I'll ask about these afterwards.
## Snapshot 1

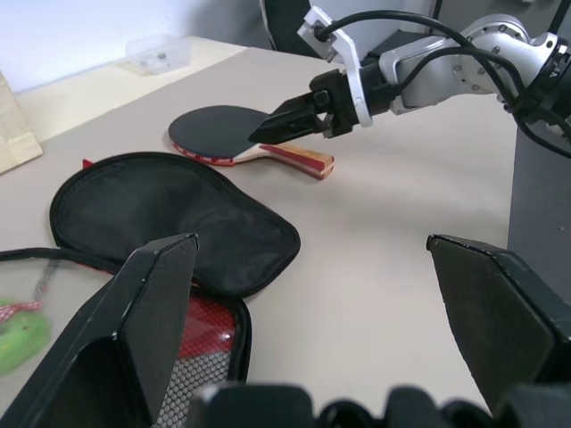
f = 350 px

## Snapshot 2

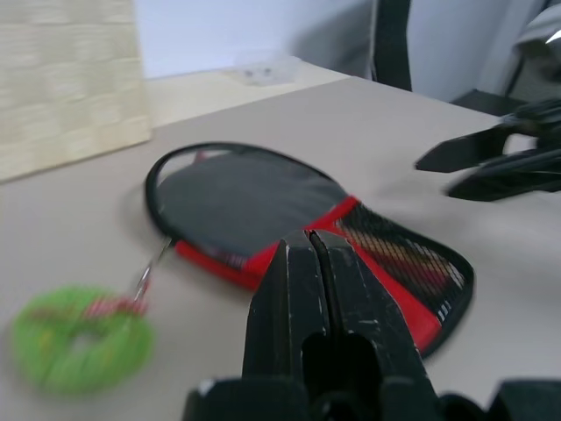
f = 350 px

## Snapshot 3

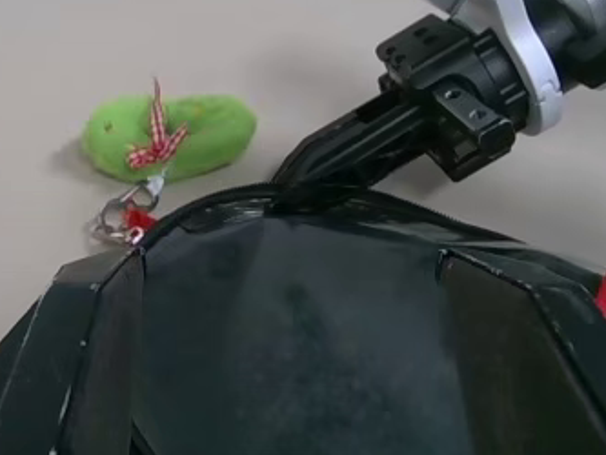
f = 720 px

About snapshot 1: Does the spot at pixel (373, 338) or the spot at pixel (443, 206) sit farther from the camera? The farther one is the spot at pixel (443, 206).
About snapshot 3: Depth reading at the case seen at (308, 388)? It's about 9.7 inches away.
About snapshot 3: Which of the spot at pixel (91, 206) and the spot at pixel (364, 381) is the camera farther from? The spot at pixel (91, 206) is the more distant one.
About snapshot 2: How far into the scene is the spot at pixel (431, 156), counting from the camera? Roughly 11.6 inches.
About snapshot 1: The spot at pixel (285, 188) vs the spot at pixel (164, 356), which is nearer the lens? Should be the spot at pixel (164, 356).
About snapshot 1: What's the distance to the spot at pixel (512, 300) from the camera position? Around 2.7 inches.
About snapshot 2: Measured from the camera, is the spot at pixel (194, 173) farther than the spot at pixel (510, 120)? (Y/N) Y
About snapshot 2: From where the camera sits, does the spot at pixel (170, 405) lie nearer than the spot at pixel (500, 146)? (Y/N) Y
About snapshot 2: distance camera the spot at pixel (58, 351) That's 7.5 inches.
